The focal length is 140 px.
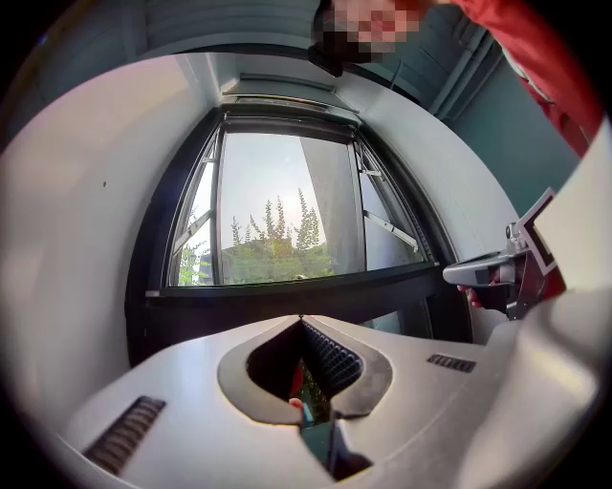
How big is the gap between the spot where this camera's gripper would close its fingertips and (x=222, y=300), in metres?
0.170

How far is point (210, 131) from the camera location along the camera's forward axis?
370 millimetres

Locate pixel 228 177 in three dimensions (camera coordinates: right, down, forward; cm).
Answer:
(-33.0, -29.0, 54.7)

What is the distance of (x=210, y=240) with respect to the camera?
501 millimetres

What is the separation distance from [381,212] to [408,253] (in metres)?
0.222

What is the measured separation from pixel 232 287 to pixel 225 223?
0.421 metres

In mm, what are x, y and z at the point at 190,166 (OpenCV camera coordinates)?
(-293, -201, 289)

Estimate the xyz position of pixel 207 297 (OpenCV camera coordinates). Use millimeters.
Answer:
(-152, 83, 195)

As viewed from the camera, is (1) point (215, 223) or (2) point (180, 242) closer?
(2) point (180, 242)

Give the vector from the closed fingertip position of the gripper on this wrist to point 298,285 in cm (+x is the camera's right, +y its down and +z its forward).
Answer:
(-1.9, 1.5, 12.8)

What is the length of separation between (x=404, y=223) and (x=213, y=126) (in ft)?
2.577

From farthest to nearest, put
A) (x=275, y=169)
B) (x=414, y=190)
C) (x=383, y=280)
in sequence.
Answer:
(x=275, y=169), (x=414, y=190), (x=383, y=280)

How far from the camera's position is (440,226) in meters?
0.365

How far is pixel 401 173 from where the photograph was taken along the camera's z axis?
47.4cm

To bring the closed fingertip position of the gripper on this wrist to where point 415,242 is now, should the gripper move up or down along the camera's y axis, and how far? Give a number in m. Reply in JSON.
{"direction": "up", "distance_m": 0.062}

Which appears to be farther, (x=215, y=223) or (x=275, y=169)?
(x=275, y=169)

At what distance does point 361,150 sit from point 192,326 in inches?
35.34

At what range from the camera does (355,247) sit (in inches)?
27.92

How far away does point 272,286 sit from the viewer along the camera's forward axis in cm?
22.8

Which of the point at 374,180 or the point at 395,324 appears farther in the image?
the point at 374,180

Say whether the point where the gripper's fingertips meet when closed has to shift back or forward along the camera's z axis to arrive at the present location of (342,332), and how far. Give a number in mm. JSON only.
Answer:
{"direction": "back", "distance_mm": 35}

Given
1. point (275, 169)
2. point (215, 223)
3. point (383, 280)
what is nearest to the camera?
point (383, 280)

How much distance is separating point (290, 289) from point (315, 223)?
45.8 cm

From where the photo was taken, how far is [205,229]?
483mm

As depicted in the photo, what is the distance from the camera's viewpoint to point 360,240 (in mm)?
681

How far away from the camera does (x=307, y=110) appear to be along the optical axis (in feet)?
1.804

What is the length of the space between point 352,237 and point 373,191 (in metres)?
0.245
